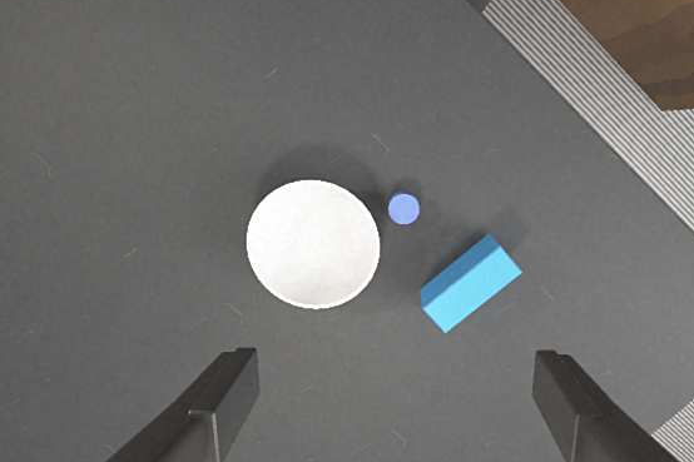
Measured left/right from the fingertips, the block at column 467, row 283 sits 0.063 m to the right.
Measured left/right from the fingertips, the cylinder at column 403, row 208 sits 0.006 m to the right.
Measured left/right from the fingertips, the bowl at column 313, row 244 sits 0.084 m to the left.
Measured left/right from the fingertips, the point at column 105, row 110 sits 0.271 m to the left.
